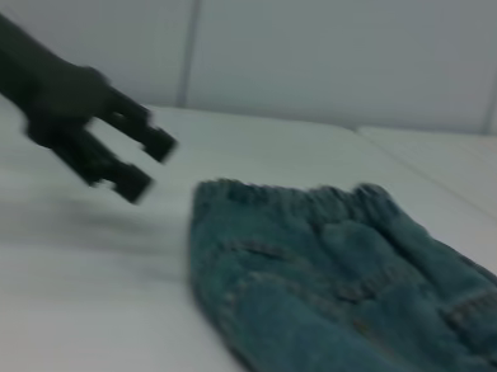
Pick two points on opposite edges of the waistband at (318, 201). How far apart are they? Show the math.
Actual size ≈ 12.1 cm
Edge pixels: (193, 200), (394, 202)
Size in pixels = sqrt((394 - 193)^2 + (202 - 200)^2) = 201 px
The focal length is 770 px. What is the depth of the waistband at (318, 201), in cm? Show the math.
Depth = focal length * actual size / size in pixels = 770 * 12.1 / 201 = 46.4 cm
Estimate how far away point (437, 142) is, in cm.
87.1
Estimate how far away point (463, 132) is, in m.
0.931
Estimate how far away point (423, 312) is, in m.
0.382
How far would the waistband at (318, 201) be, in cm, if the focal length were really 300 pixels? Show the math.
Depth = focal length * actual size / size in pixels = 300 * 12.1 / 201 = 18.1 cm
